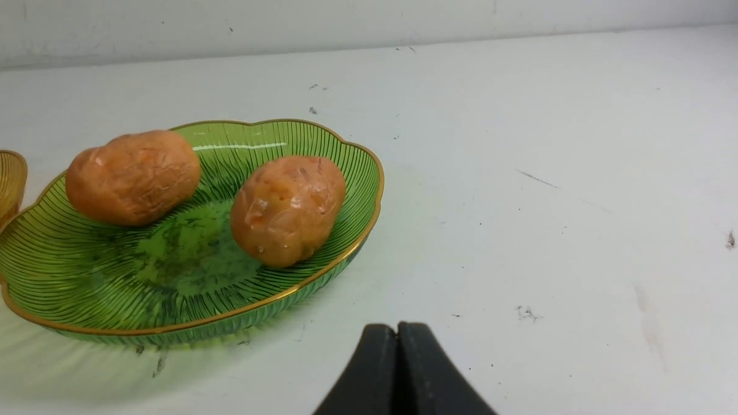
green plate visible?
yes
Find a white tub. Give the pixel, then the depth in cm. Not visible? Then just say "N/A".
N/A
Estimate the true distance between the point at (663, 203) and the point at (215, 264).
32.3 centimeters
